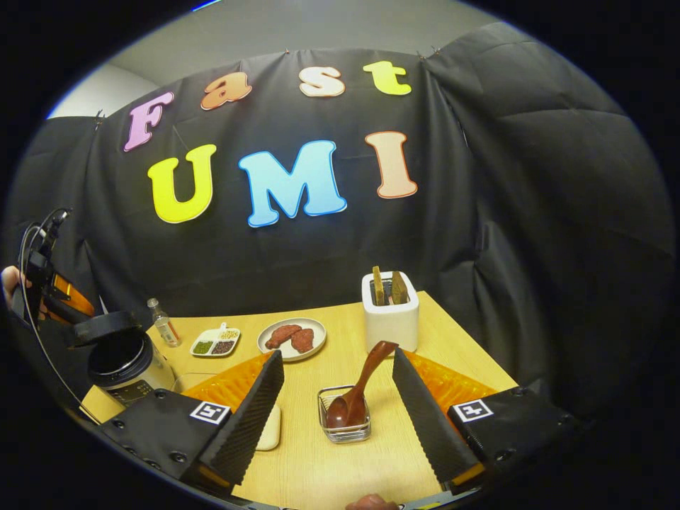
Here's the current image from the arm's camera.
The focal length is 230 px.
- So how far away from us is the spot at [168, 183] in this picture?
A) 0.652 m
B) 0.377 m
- A
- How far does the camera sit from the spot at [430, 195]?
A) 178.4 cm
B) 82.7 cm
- B
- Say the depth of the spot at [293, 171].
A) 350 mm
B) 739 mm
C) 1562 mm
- B
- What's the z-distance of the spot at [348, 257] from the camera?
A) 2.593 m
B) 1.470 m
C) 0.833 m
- C
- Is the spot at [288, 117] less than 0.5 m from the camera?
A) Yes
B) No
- B
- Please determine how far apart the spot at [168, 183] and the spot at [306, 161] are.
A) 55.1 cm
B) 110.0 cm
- A
